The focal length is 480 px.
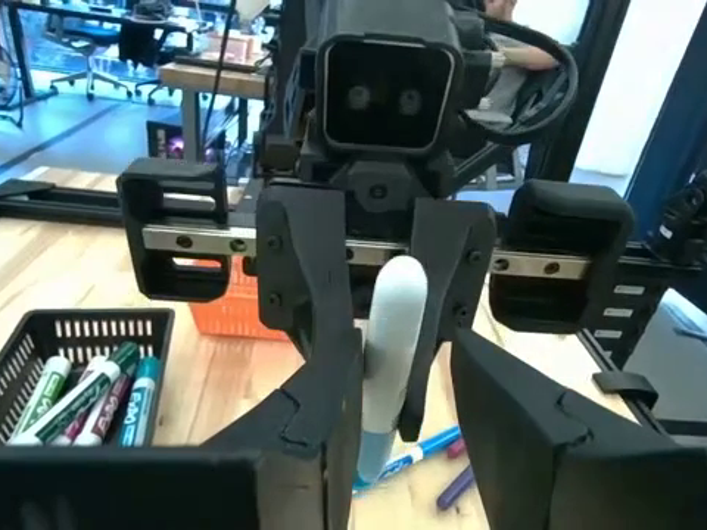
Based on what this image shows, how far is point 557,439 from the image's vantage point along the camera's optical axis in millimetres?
60

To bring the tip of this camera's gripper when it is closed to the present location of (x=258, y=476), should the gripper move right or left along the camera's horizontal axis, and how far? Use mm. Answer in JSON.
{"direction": "left", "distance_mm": 20}

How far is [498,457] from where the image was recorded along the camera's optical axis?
0.257 ft

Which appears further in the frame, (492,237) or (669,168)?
(669,168)

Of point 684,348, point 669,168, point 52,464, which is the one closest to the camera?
point 52,464

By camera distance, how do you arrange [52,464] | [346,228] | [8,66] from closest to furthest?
1. [52,464]
2. [346,228]
3. [8,66]

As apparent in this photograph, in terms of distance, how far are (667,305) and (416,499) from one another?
2.601 meters

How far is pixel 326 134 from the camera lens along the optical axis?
0.180 meters

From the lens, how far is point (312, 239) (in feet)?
0.497

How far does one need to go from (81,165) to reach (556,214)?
11.724 feet

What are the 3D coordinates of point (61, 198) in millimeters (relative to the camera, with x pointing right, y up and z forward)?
(-408, 94, 674)

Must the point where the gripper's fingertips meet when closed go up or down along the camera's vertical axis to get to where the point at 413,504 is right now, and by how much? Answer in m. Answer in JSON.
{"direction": "down", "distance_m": 0.149}

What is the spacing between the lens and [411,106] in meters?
0.171

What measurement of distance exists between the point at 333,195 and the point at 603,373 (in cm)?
43.2

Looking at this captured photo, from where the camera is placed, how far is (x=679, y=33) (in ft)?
9.607

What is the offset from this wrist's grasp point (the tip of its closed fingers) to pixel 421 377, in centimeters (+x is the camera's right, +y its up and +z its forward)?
(0.5, -0.9, 1.5)

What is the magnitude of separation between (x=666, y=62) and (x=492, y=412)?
3806 mm

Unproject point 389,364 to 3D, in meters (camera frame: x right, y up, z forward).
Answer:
(0.008, -0.022, 0.107)

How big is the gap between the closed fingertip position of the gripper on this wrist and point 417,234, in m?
0.055

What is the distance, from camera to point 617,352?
2.470ft

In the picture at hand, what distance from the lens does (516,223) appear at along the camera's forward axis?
0.183 metres

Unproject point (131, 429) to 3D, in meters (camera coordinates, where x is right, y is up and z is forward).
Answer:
(-0.157, -0.116, 0.340)

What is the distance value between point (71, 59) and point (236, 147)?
2.406 metres

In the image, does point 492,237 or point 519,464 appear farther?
point 492,237

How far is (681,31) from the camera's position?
2920 mm

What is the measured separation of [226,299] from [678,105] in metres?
2.877
